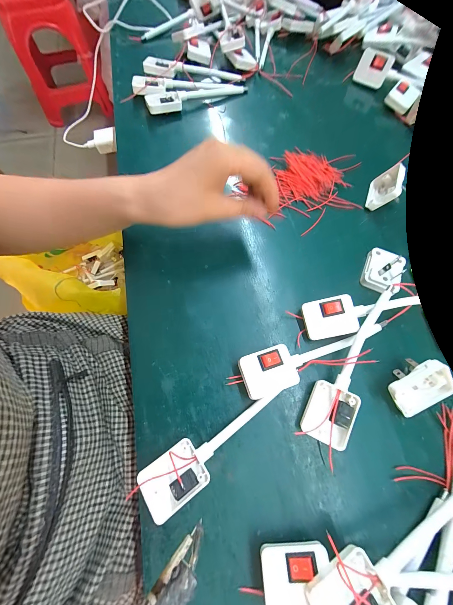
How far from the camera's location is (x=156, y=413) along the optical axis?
0.219 metres

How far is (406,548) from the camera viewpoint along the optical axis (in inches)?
6.64

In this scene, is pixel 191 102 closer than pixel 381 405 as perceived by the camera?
No

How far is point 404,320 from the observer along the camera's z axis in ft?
0.828

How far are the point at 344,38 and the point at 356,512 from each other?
2.137 ft

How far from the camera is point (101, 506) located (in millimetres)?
262

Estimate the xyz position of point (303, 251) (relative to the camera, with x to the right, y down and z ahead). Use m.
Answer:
(0.092, -0.061, 0.289)

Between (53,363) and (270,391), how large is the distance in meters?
0.250

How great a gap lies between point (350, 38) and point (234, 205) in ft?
1.504

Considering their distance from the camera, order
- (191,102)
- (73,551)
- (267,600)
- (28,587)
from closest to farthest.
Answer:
(267,600) → (28,587) → (73,551) → (191,102)

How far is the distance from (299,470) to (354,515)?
0.052 metres

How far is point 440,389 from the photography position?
0.217 meters

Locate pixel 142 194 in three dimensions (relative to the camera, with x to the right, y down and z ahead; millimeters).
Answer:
(-70, -89, 201)

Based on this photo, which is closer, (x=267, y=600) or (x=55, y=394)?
(x=267, y=600)

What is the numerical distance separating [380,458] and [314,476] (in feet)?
0.194

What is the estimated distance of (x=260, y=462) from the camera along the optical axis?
0.679ft

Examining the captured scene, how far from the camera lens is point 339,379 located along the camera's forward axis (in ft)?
0.703

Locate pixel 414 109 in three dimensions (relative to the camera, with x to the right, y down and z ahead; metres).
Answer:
(0.275, -0.283, 0.354)

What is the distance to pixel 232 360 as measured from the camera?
0.238 meters

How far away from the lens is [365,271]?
267mm

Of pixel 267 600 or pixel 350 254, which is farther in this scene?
pixel 350 254

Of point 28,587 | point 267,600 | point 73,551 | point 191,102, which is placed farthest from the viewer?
point 191,102

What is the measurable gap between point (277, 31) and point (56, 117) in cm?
136.6
